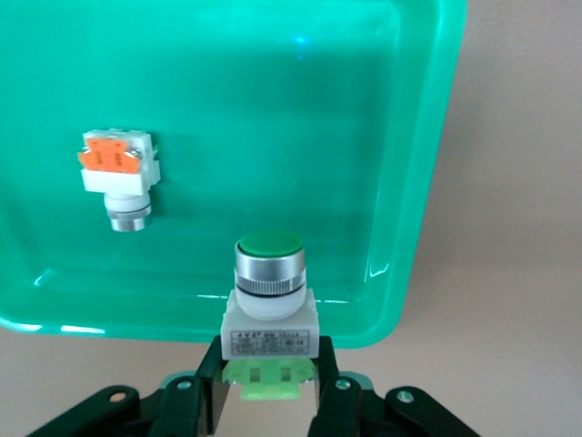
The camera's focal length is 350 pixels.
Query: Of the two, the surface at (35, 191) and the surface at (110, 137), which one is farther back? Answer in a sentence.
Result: My answer is the surface at (35, 191).
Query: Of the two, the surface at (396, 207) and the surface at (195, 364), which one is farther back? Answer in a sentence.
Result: My answer is the surface at (195, 364).
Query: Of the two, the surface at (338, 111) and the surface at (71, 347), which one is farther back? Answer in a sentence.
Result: My answer is the surface at (71, 347).
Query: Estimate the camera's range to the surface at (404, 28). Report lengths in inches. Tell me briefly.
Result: About 7.5 inches from the camera.
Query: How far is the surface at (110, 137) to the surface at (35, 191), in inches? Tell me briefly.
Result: Best guess: 3.7 inches.
